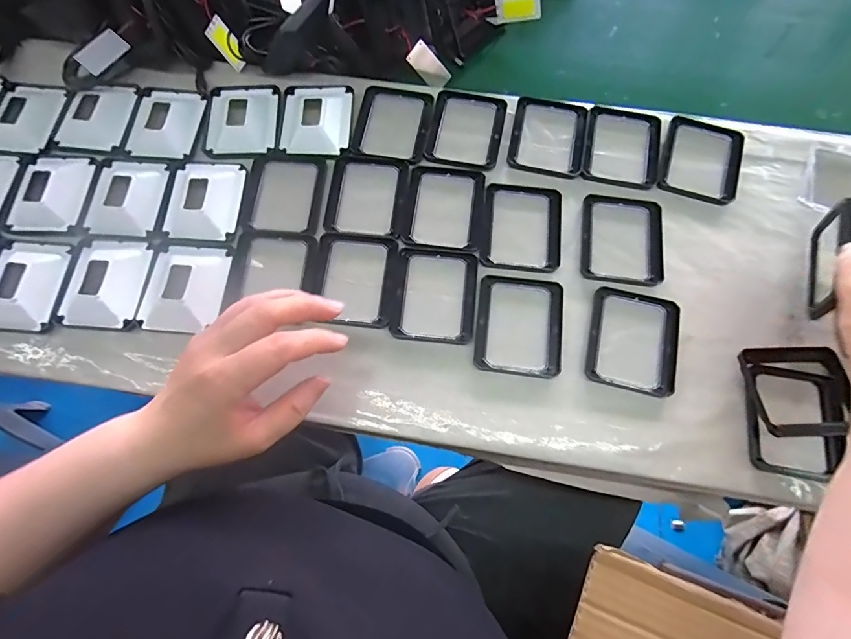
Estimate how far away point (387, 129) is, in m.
0.402
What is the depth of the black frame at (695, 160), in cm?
39.3
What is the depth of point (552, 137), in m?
0.396
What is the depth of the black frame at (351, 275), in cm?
35.6
